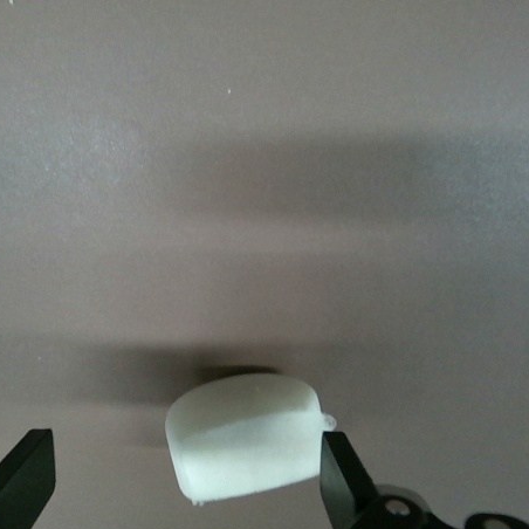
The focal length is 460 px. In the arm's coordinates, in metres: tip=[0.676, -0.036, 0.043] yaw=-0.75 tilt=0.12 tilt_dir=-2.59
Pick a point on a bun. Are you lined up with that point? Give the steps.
Bun: at (245, 435)
Going straight down, the gripper lands at: (187, 451)
Gap right in the picture ≈ 0.021 m
Gap up in the picture ≈ 0.005 m
Picture right, in the arm's axes = (cos(yaw), sin(yaw)) = (cos(-0.75), sin(-0.75)) = (0.732, -0.682)
Picture up, in the arm's axes = (-sin(yaw), cos(yaw)) = (0.682, 0.732)
Move = gap right × picture right + gap up × picture up = 0.021 × (0.732, -0.682) + 0.005 × (0.682, 0.732) = (0.019, -0.011) m
Target = tip + move = (0.676, -0.036) + (0.019, -0.011) = (0.695, -0.047) m
Length of the move = √(0.019² + (-0.011)²) = 0.022 m
Lined up (within 0.02 m)? 0.022 ≥ 0.02, so no
